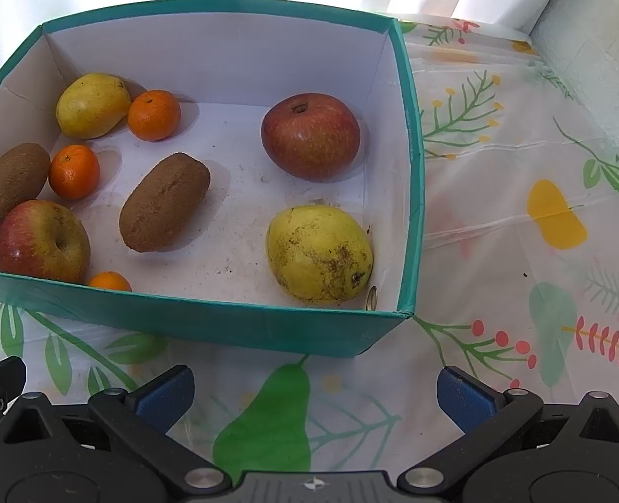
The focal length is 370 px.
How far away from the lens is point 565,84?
381mm

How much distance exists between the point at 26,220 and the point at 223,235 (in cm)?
13.5

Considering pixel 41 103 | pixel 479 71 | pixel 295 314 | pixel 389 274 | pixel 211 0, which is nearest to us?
pixel 295 314

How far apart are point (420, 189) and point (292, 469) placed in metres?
0.174

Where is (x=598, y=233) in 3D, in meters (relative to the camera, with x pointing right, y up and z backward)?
(0.286, 0.025, -0.289)

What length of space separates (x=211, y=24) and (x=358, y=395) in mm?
274

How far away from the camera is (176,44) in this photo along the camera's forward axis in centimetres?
24.1

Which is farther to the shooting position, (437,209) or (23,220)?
(437,209)

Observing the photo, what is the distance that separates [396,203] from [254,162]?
5.27 inches

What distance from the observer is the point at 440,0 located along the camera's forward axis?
356 mm

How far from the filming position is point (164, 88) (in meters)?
0.282

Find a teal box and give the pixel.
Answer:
(208,316)

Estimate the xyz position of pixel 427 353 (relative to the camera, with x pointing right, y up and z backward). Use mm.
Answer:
(79, -67, -233)

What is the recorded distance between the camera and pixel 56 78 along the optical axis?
247 mm

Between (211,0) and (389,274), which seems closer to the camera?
(389,274)

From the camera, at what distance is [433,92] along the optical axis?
12.95 inches

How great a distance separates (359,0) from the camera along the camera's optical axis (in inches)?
13.94

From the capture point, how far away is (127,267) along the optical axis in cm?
23.9

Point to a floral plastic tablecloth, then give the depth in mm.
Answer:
(533, 244), 274 mm
